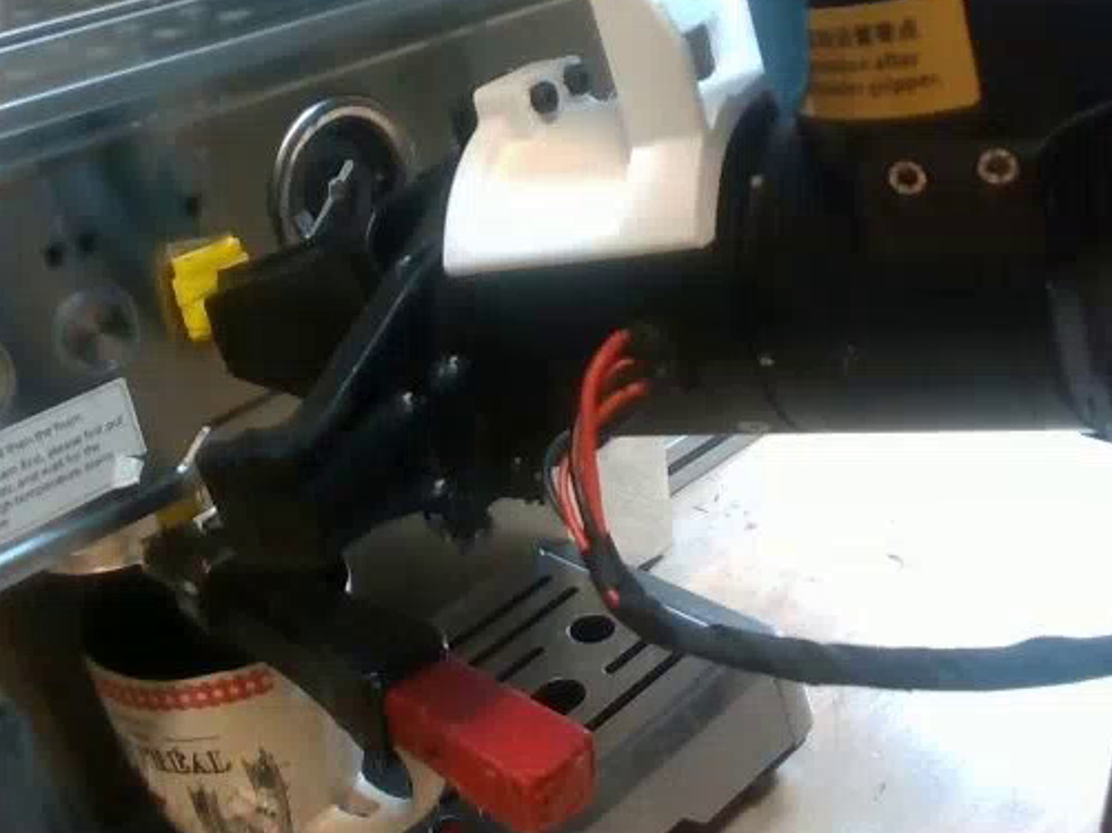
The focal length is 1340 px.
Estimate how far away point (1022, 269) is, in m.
0.20
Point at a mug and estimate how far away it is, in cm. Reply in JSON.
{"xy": [247, 798], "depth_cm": 40.7}
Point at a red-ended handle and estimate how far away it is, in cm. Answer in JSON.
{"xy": [469, 731], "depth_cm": 28.9}
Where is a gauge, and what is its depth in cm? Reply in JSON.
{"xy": [327, 161], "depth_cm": 33.1}
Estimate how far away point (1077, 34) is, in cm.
18.3
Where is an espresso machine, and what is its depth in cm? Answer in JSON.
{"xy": [3, 187], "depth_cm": 27.4}
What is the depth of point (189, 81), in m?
0.30
